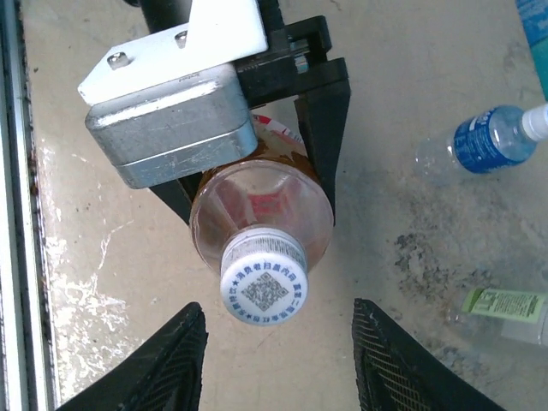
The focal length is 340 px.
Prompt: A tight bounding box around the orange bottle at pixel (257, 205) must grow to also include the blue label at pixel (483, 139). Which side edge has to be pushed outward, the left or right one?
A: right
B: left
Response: A

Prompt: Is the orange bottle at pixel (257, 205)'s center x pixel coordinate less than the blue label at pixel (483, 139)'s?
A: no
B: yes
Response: B

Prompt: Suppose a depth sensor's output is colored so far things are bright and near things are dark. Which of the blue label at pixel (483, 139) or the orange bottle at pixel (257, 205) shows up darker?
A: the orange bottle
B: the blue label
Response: A

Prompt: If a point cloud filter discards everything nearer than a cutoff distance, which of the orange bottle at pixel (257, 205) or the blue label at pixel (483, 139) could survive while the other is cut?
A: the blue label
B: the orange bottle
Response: A

